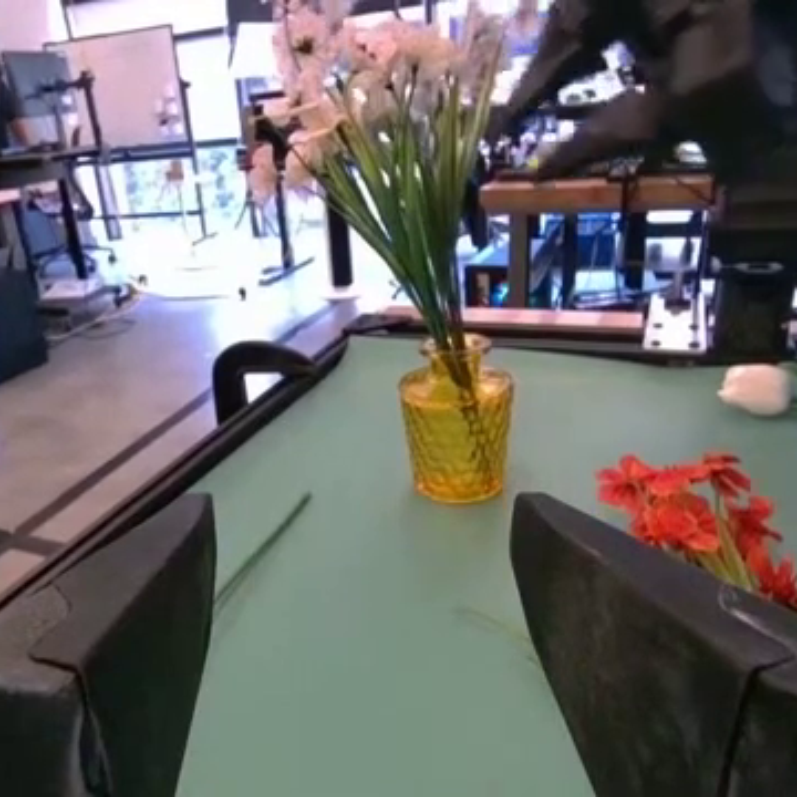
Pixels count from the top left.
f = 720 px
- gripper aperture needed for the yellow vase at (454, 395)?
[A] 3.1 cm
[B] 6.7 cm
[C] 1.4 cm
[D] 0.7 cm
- B
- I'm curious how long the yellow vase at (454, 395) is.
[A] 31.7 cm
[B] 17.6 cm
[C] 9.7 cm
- C
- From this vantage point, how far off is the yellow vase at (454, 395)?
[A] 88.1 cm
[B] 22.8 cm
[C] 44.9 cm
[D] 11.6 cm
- C
